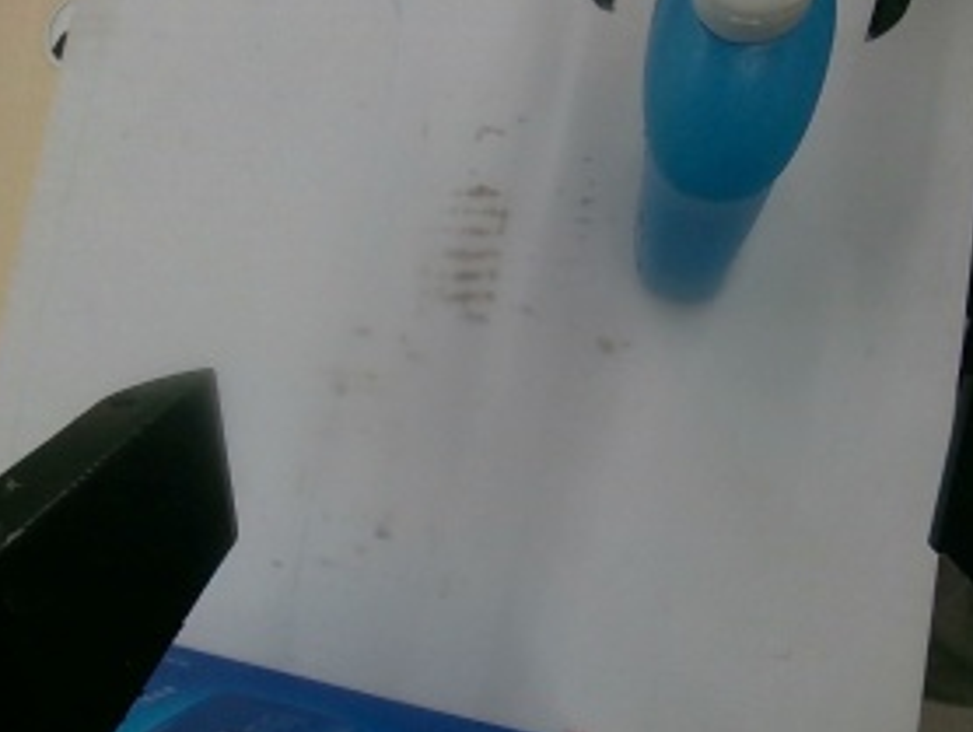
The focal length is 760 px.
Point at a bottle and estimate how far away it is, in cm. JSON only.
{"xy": [743, 15], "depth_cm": 19.8}
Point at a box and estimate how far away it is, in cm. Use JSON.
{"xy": [232, 730], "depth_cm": 29.6}
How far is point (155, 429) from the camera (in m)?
0.082
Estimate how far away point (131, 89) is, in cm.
43.9
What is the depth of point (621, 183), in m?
0.387
